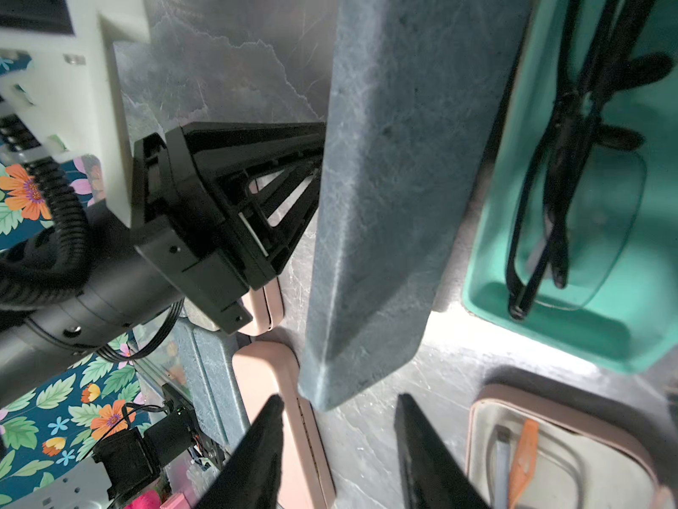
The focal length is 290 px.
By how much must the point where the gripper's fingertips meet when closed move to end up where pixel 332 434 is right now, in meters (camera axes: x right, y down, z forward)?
(-0.003, 0.105, 0.168)

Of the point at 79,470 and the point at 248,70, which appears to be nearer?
the point at 248,70

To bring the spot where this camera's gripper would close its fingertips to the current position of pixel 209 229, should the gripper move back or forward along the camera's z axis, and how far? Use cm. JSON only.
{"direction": "forward", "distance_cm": 1.8}

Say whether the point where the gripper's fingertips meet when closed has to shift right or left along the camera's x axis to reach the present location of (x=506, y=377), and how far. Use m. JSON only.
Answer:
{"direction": "right", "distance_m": 0.091}

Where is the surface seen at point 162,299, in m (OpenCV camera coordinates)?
(-0.079, 0.019, 0.124)

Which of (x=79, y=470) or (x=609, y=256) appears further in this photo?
(x=79, y=470)

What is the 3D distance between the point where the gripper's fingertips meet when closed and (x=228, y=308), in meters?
0.060

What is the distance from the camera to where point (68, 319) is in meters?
0.112

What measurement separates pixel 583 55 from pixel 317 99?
0.129 metres

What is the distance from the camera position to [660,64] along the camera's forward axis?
0.300ft

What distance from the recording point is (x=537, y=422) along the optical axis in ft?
0.471

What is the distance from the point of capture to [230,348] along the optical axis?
0.943ft

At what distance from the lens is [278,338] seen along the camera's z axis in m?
0.274

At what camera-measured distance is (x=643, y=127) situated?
10.2 cm

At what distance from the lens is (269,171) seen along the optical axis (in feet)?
0.457

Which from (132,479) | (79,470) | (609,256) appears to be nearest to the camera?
(609,256)

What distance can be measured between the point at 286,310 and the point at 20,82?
0.671 ft

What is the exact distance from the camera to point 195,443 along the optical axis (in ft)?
1.609

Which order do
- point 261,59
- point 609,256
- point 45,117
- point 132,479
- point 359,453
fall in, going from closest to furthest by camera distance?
point 45,117
point 609,256
point 261,59
point 359,453
point 132,479

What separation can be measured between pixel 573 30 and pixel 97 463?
633mm

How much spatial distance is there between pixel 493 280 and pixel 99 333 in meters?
0.182

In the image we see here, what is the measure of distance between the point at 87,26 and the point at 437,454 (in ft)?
0.465

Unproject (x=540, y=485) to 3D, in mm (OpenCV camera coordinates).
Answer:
(103, 111, 153)

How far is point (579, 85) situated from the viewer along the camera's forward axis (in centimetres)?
10.5

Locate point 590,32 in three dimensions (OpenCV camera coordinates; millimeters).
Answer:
(89, -74, 104)

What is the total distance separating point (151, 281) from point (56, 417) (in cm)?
79.1

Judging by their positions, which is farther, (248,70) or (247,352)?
(247,352)
